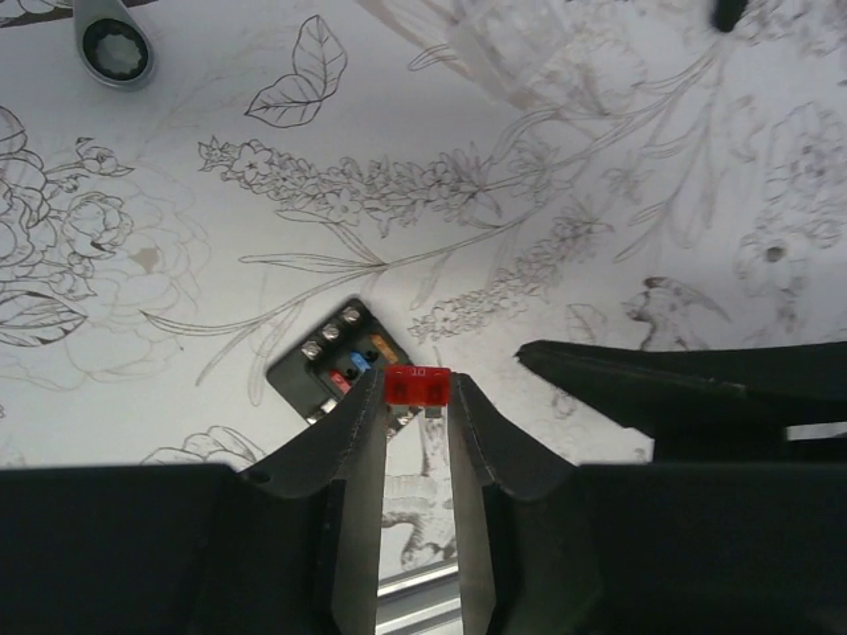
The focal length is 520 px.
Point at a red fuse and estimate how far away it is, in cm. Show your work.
Location: (414, 385)
Opposite edges: (416, 407), (418, 367)
Size in pixels = √((418 − 416)² + (407 − 367)²) = 40 px
Actual size ≈ 1.1 cm
Depth = focal length × actual size / size in pixels = 520 × 1.1 / 40 = 14.3 cm
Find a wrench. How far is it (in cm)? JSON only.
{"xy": [113, 40], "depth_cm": 23.8}
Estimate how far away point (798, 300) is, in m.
0.47
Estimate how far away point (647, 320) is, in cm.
40.4
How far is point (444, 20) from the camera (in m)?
0.30
